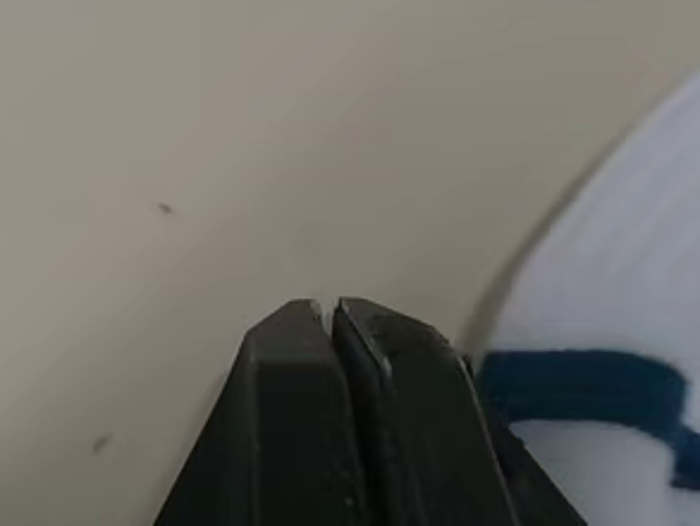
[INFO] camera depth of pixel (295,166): 113 mm.
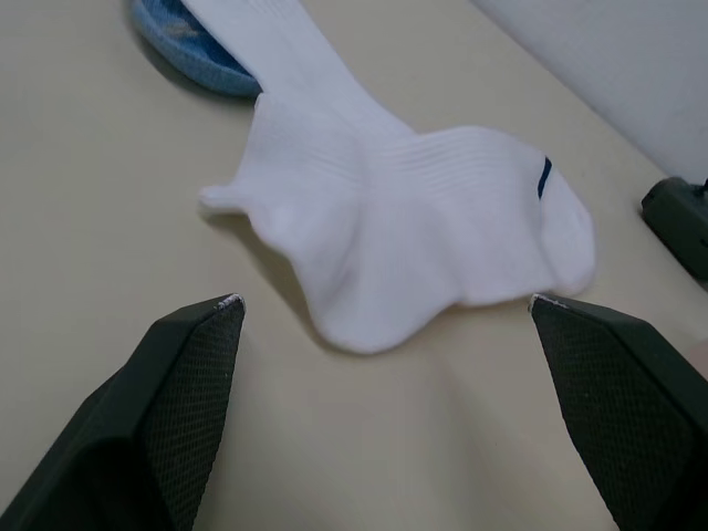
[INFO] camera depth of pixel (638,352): 66 mm.
